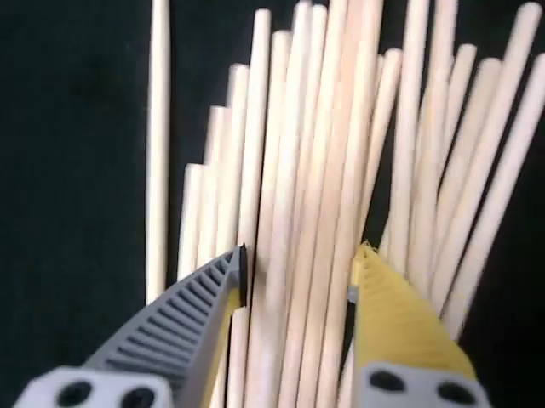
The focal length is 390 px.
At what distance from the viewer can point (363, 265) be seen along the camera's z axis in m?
0.114

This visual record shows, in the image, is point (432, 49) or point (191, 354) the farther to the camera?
point (432, 49)

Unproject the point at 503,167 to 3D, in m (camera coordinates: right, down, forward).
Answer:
(0.072, -0.010, 0.116)

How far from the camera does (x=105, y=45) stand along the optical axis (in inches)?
5.48

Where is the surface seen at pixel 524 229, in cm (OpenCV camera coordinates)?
(8.0, 0.9, 12.0)

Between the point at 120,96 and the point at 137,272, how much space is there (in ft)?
0.218

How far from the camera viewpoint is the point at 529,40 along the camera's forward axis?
0.110m

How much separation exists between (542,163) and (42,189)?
0.171 meters

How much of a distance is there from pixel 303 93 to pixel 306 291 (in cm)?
6.8

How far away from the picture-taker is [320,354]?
0.453ft

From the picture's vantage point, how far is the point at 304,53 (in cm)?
12.6

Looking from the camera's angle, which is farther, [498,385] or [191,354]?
[498,385]

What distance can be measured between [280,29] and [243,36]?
0.042ft

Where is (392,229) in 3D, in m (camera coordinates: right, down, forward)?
(0.042, 0.010, 0.126)

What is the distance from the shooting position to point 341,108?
0.418 feet

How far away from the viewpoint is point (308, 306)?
136 mm

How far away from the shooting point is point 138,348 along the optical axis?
8.5 cm

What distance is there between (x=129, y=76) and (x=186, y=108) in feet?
0.080

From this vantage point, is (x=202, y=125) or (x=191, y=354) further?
(x=202, y=125)

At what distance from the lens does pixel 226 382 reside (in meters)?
0.147

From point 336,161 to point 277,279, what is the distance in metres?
0.045
